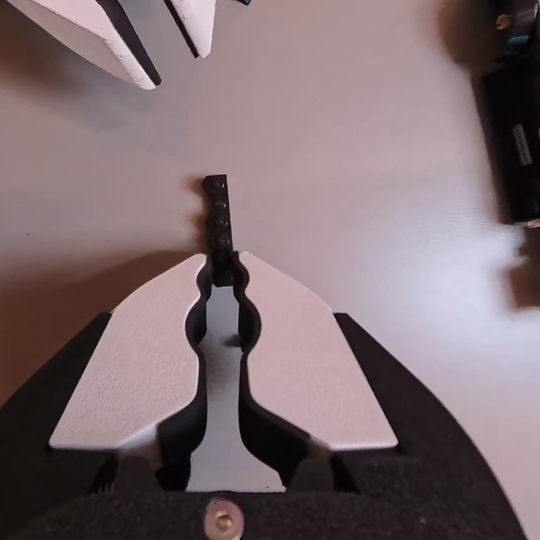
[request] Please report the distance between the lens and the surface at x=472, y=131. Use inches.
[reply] 6.6 in
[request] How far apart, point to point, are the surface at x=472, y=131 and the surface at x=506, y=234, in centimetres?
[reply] 4.9 cm
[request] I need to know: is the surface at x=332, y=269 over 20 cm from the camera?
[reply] Nope
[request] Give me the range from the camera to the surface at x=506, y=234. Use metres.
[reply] 0.174 m
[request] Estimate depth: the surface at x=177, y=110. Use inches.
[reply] 6.0 in
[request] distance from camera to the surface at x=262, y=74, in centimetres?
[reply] 15.6 cm
